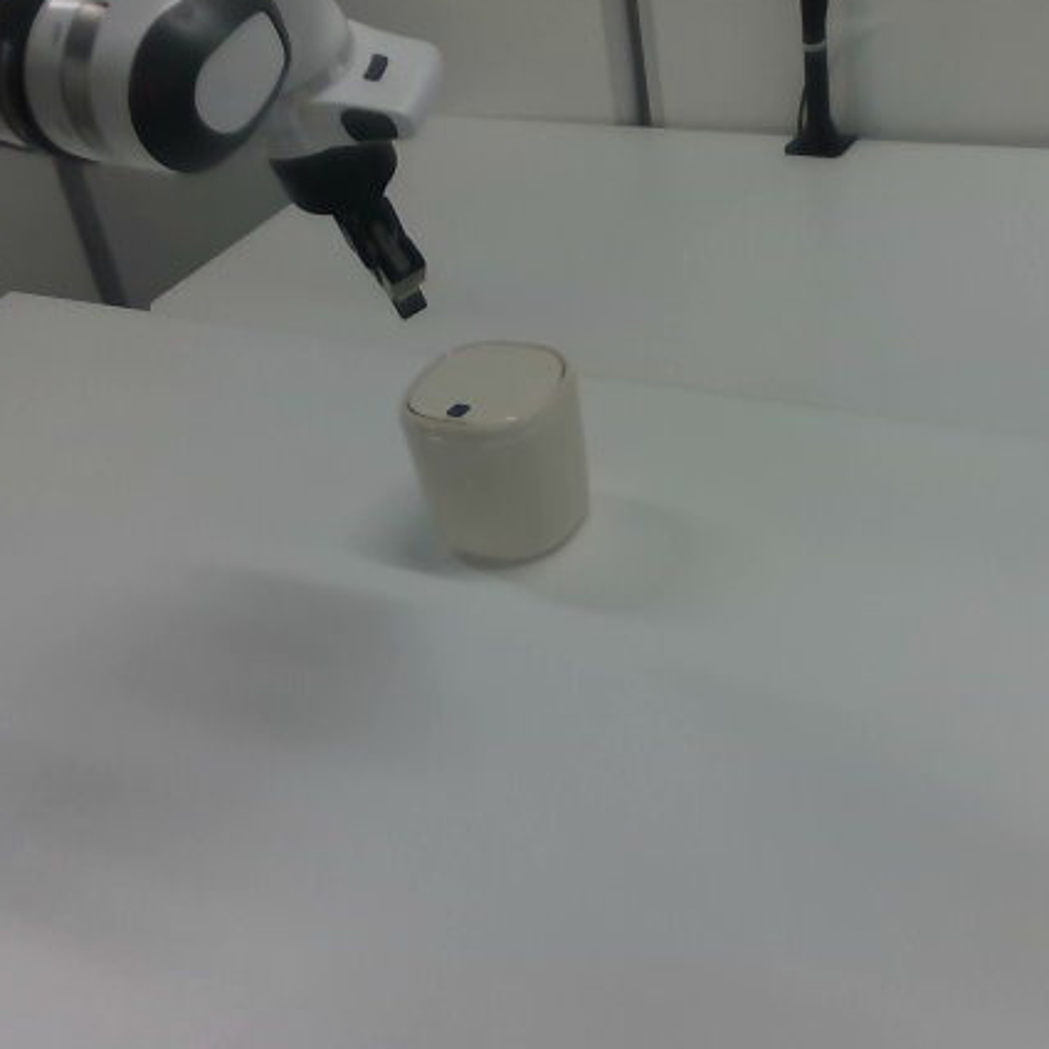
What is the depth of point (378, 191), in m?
0.946
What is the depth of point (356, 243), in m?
0.985
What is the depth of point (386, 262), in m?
0.973
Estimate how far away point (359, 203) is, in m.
0.943
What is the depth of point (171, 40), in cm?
75.9
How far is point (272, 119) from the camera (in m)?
0.877
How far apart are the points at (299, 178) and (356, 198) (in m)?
0.037
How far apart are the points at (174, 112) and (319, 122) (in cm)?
12.4
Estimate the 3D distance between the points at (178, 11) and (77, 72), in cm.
6.1
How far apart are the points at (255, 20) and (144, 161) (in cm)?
9.5
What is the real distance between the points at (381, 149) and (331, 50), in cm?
8.5
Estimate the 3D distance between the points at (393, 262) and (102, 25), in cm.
24.9
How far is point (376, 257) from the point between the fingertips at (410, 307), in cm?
7.0
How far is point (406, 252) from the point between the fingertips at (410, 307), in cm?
10.7
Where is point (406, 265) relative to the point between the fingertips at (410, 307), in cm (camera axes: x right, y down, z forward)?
1.1, -1.6, -10.6
